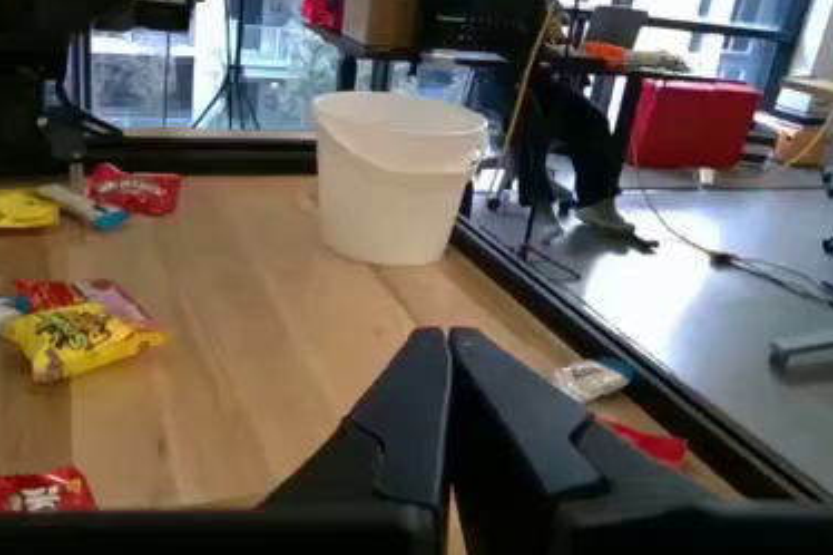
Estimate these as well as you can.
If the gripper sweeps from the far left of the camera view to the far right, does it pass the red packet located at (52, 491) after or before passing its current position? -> before
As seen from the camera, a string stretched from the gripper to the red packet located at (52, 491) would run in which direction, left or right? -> left
